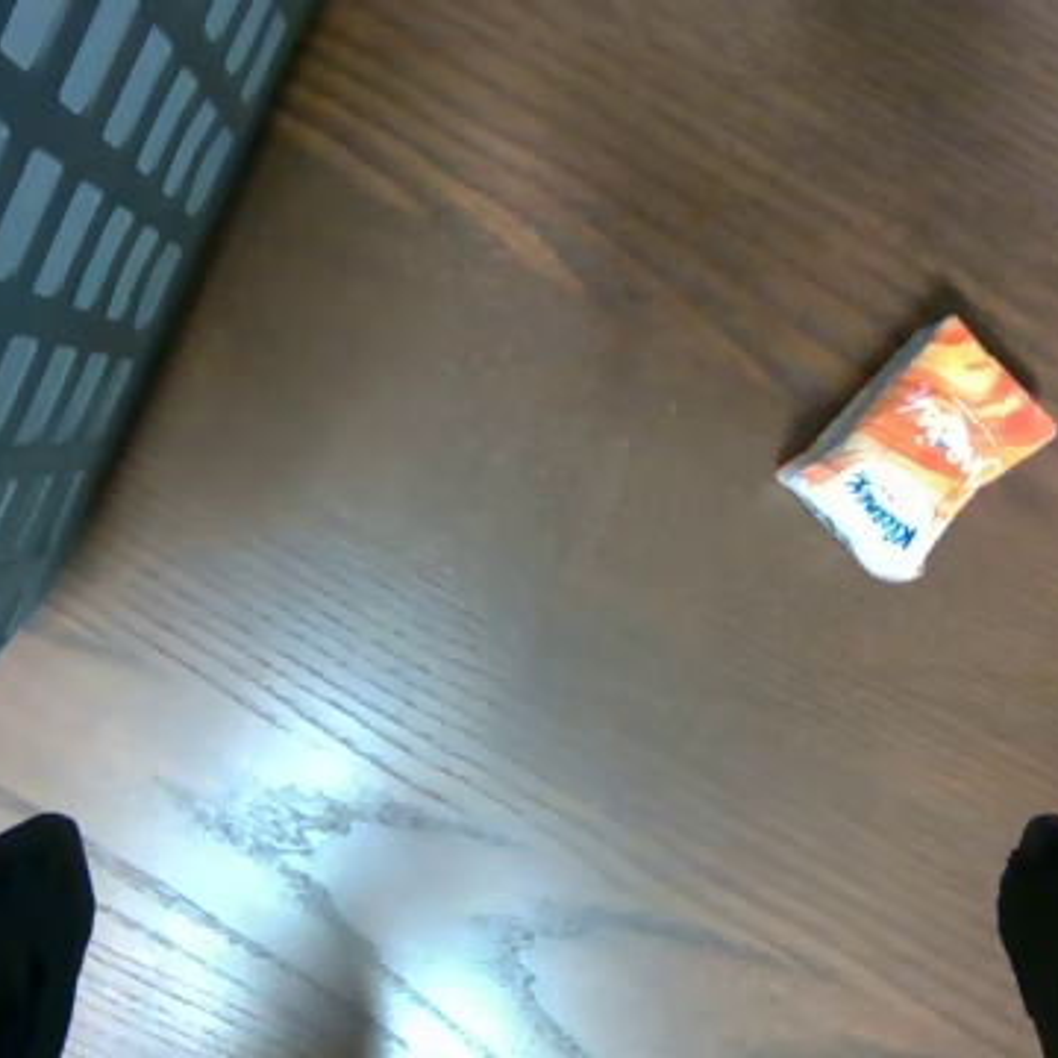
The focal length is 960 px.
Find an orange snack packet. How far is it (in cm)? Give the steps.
Position in the image: (941, 424)
Endpoints: (838, 534), (1004, 368)
Span in the image = √((1004 - 838)² + (534 - 368)²) = 235 px
Physical span ≈ 7.4 cm
Depth = focal length · physical span / span in the image = 960 · 7.4 / 235 = 30.2 cm
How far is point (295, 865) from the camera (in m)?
0.342
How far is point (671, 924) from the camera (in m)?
0.343
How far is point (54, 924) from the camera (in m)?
0.090
